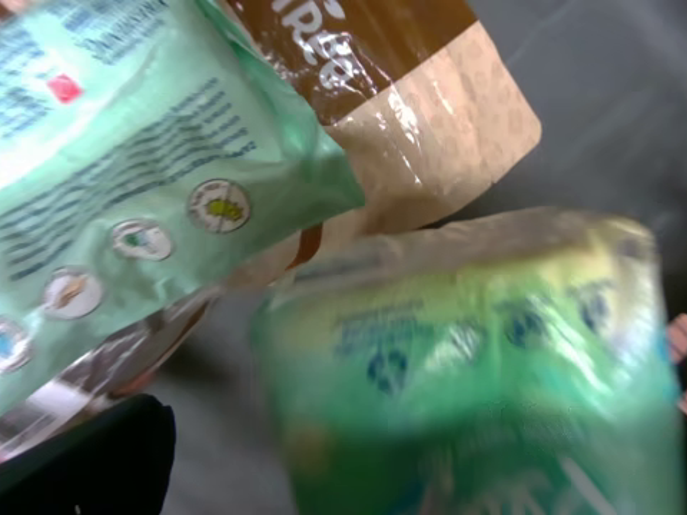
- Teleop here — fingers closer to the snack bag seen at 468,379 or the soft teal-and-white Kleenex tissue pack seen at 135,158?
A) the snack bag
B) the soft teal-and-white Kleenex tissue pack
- A)
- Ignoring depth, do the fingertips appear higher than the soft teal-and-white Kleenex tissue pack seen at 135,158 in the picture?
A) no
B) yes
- A)
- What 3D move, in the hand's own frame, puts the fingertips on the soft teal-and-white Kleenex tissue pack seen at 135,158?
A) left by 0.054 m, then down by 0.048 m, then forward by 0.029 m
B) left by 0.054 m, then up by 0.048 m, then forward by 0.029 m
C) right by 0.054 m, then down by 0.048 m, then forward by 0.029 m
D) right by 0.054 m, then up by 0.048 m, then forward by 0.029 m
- B)
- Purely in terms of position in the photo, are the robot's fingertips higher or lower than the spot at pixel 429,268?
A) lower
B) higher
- A)
